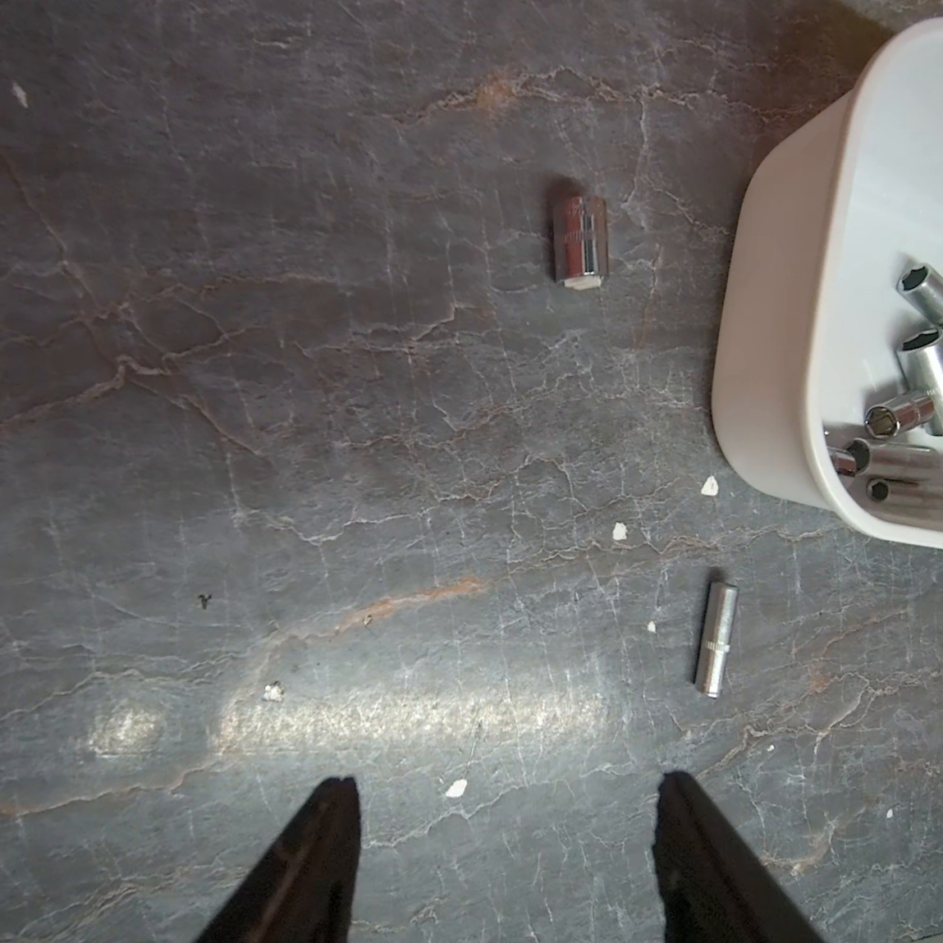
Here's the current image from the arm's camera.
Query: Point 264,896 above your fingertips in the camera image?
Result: nope
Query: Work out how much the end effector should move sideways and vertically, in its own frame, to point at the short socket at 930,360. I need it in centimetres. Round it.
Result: right 20cm and up 2cm
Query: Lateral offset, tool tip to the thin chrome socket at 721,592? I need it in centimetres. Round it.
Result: right 10cm
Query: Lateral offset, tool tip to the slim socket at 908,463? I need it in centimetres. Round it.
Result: right 19cm
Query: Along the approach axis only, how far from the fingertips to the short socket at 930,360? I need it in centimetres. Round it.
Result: 19cm
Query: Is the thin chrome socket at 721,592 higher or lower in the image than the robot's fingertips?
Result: higher
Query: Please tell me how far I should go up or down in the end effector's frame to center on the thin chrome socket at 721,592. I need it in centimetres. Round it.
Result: down 6cm
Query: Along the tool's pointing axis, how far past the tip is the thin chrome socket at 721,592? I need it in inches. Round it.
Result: 5in
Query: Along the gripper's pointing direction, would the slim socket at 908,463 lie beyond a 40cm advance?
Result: nope
